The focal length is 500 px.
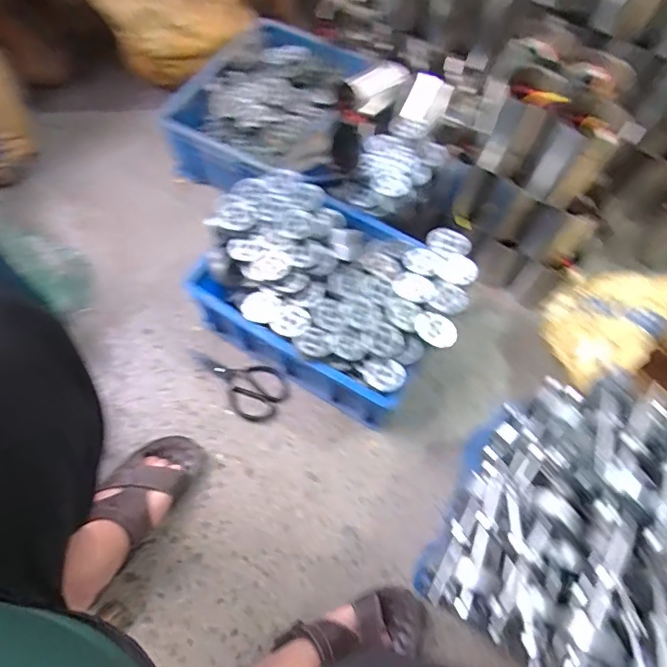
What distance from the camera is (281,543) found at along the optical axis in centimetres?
77.6

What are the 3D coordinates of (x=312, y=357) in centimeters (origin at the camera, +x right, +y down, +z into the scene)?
(-3.3, 3.6, 76.6)

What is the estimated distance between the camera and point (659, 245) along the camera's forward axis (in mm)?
1054

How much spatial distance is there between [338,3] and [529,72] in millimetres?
554

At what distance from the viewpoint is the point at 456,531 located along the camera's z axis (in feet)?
1.820

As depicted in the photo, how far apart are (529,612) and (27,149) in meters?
1.215

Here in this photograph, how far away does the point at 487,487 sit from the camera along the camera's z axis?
55.6 centimetres

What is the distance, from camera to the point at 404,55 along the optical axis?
119.1cm

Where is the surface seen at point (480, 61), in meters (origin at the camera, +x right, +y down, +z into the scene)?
(0.327, -0.603, 1.099)

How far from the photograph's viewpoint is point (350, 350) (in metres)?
0.761

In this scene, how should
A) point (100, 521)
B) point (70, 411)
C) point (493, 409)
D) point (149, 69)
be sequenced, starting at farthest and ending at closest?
1. point (149, 69)
2. point (493, 409)
3. point (100, 521)
4. point (70, 411)

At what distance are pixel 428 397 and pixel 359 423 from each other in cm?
13.4

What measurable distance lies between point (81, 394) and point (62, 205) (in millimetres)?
753

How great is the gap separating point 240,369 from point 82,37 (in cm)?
82.1

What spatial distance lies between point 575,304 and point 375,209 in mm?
385

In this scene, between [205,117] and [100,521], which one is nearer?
[100,521]

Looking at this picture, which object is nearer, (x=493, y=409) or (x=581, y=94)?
(x=581, y=94)

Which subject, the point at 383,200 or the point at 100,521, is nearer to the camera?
the point at 100,521

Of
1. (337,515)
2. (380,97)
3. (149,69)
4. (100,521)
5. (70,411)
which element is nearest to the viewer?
(70,411)

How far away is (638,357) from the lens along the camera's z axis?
0.755 m

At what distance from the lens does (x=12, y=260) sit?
981mm

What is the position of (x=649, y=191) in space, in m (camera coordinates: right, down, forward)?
(0.658, -0.295, 1.033)

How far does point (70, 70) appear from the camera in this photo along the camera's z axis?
110.4 centimetres
